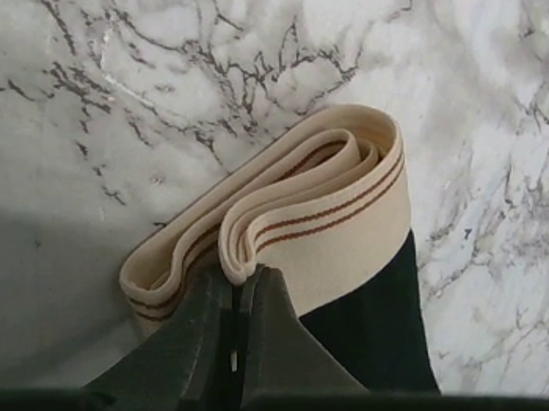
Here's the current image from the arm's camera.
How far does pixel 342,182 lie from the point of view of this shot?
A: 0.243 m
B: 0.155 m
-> B
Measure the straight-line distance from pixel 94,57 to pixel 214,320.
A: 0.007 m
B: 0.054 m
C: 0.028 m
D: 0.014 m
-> B
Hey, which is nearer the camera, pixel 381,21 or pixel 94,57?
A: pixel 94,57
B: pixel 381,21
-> A
